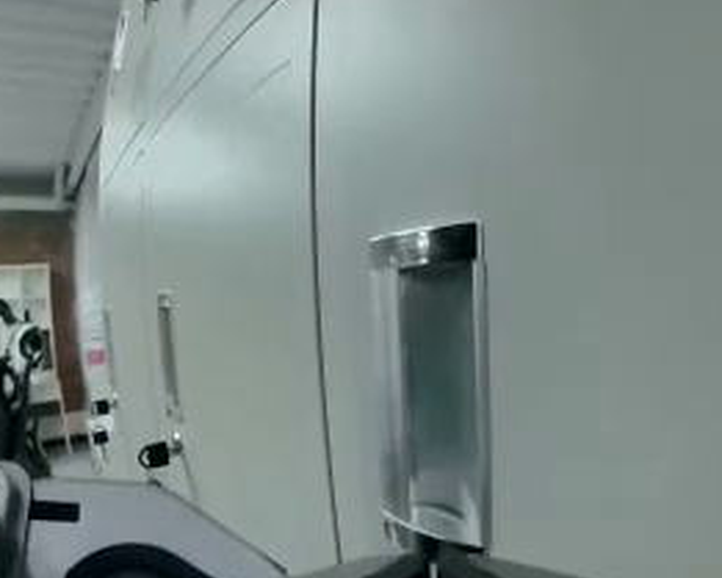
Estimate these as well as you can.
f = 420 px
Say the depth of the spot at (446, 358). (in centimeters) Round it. 13 cm
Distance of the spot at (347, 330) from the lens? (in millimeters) 170 mm
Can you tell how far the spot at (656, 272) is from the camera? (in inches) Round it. 3 in
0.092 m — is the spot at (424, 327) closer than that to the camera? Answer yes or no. no
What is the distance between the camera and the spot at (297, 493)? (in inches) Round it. 8 in
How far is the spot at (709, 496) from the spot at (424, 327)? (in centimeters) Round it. 10 cm
